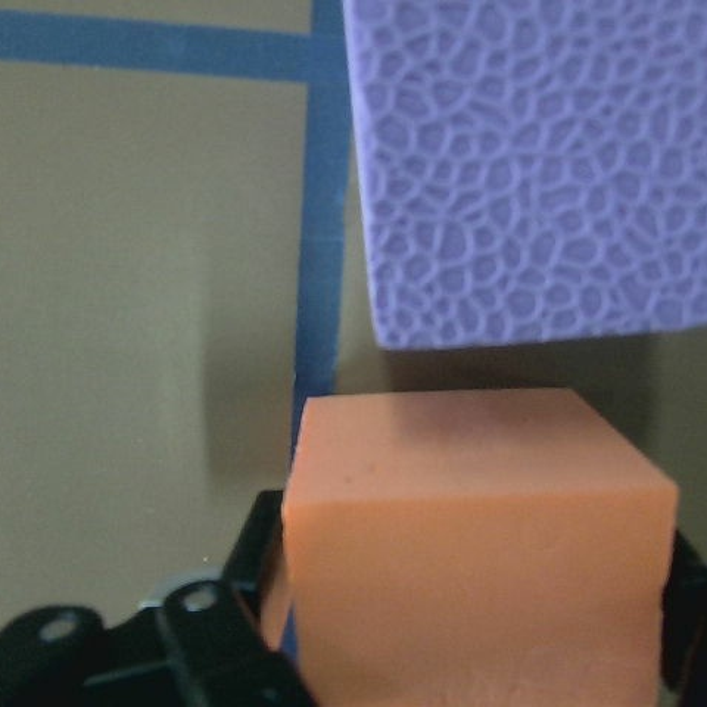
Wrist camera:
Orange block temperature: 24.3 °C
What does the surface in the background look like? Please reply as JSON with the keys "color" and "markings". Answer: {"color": "dull grayish tan", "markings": "blue strips that look like tape"}
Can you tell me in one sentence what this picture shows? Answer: A black gripper is around a smooth orange block, with a purple block that has a bumpy, cell-like texture nearby, above a dull tan surface marked with blue strips.
What's the planar correction from the current tool axis to the purple block at 576,162? Measure in cm. Reply in plain English. Answer: For a straight-on approach to the purple block at 576,162, shift the end effector 1.3 centimeters right and 7.6 centimeters up.
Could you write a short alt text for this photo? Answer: An orange block between black gripper fingers, near a textured purple block.
Are my fingertips within 9 centimeters of the orange block at 477,532? (Y/N) Answer: Y
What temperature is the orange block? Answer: The orange block is at 24.3 °C.
